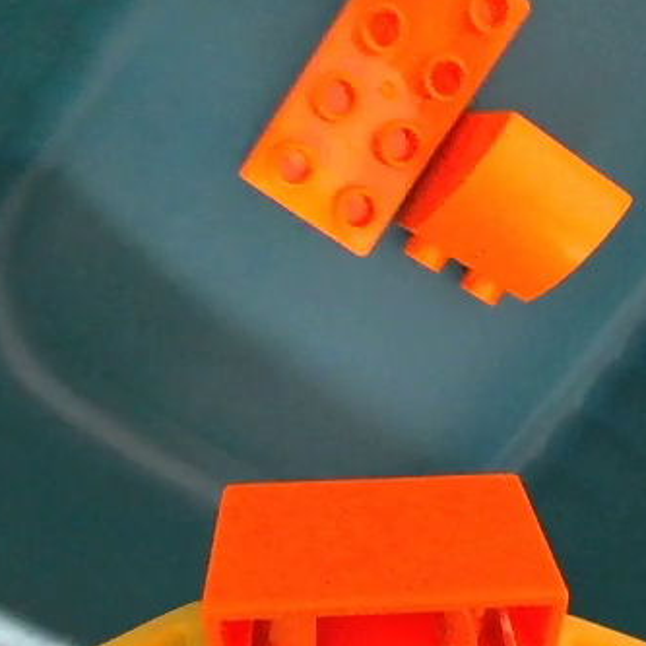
(1) Imagine wiping the image blank with a sideways stroke beginning at the left border. Does the orange lego seen at <431, 16> vanish ahead of the centre point?
Solution: no
(2) To push the orange lego seen at <431, 16> off the farther of the photo's left and right edges, which side of it do I poke, right or left?
Solution: right
(3) If the orange brick seen at <509, 202> had to be moved to sit on the centre marker, should it go left or right?
Solution: left
(4) In a 1x2 grid whose cells are indexed by decreasing x, which cell contains the orange brick seen at <509, 202>, column 0 or column 1?
Solution: column 0
